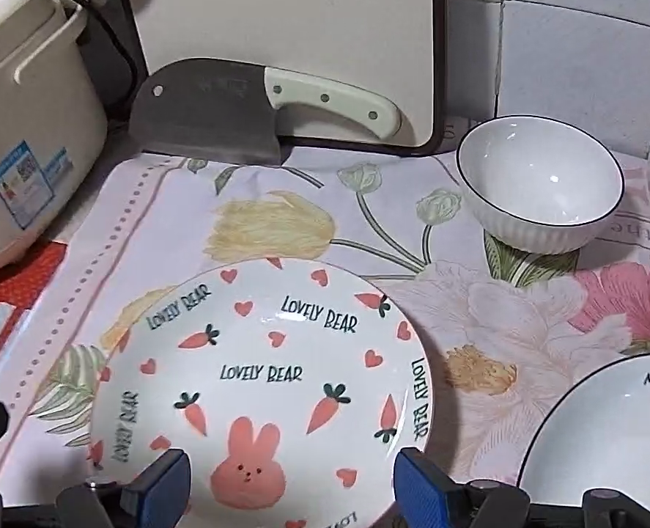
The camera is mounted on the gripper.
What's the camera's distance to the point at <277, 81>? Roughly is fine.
43 cm.
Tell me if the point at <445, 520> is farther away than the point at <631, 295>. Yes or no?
No.
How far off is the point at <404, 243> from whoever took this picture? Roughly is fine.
39 cm.
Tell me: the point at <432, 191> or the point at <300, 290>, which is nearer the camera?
The point at <300, 290>.
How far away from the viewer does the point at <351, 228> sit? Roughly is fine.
41 cm.
